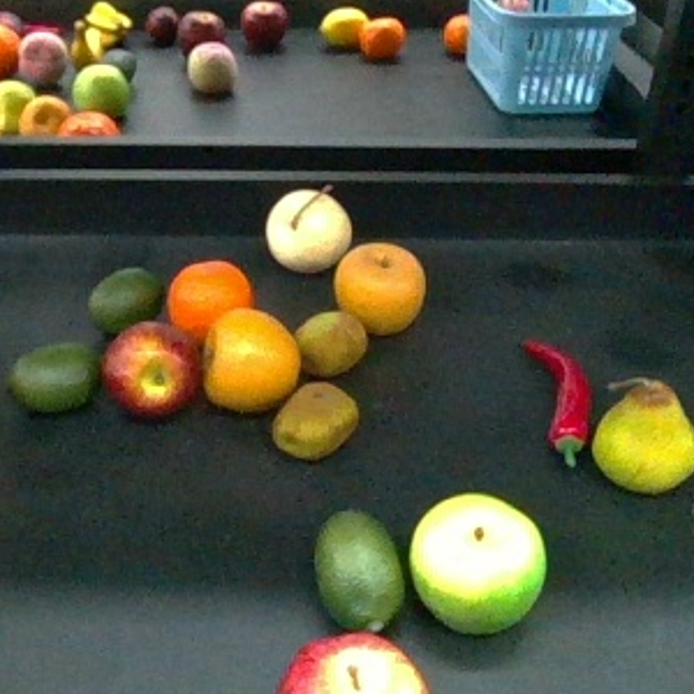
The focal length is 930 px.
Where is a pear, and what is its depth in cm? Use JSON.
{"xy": [648, 438], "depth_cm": 67.9}
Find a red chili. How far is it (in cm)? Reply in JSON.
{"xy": [563, 399], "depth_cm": 76.7}
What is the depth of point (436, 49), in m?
1.726
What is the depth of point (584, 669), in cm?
55.9
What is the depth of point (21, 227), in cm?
106.4
